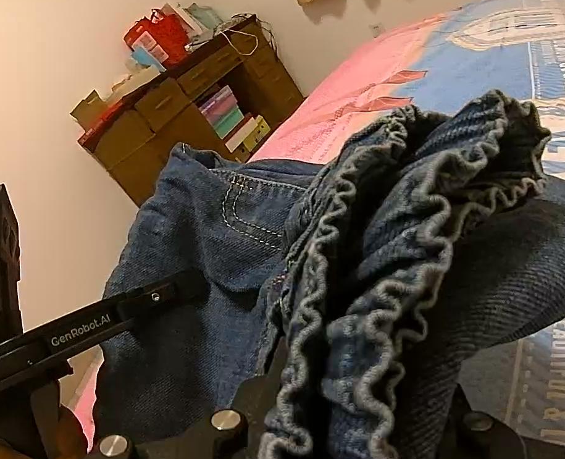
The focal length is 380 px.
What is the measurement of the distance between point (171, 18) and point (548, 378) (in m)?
2.569

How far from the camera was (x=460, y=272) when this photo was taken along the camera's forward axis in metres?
0.086

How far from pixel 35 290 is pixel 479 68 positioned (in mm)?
2056

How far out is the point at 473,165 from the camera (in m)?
0.071

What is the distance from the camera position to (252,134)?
7.193ft

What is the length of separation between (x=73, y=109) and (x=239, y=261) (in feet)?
7.162

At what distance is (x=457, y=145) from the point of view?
79 millimetres

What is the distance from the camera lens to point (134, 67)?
212.0 centimetres

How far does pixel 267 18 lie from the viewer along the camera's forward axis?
218.0cm

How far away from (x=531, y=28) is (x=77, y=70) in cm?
225.7

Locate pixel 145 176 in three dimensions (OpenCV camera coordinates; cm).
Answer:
(-71.7, -27.2, 187.3)

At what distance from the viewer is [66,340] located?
0.137 metres

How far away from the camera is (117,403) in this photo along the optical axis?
0.189 metres

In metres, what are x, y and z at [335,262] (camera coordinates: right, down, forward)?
(0.011, 0.007, 0.081)

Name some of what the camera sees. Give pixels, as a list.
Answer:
- ruffled waistband (343, 319)

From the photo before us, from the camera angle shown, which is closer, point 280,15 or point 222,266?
point 222,266

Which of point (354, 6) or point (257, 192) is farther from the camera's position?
point (354, 6)
